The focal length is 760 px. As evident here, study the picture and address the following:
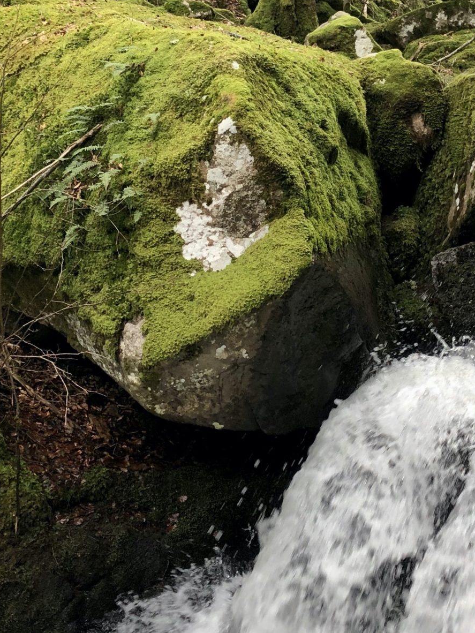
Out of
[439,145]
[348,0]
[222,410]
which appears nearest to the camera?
[222,410]

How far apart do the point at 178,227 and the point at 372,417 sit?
191cm

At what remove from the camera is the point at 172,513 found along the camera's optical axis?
201 inches

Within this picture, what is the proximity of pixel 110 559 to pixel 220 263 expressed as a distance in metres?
1.94

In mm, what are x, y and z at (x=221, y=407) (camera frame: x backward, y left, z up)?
(-4539, 78, -533)

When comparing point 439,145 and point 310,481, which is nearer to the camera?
point 310,481

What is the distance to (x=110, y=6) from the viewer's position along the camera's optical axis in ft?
23.2

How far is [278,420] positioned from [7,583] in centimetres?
177

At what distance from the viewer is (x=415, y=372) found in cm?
566

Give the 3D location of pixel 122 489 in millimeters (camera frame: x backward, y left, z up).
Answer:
(-5061, 709, -1100)

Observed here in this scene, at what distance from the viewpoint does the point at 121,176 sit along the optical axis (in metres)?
4.95

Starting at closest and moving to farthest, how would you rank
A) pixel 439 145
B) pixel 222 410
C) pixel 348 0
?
pixel 222 410, pixel 439 145, pixel 348 0

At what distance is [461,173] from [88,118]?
315 centimetres

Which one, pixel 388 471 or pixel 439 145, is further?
pixel 439 145

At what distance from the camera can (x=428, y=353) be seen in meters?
5.88

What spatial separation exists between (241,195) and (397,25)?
830cm

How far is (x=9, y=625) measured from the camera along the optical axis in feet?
14.7

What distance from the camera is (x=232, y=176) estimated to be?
185 inches

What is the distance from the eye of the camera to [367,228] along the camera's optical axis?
19.7 ft

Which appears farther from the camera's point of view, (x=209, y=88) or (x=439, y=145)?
(x=439, y=145)

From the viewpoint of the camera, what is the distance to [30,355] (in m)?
4.88

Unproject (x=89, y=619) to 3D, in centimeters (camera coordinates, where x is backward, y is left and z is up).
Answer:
(-474, 85, -179)

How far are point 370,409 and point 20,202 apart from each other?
9.00 ft
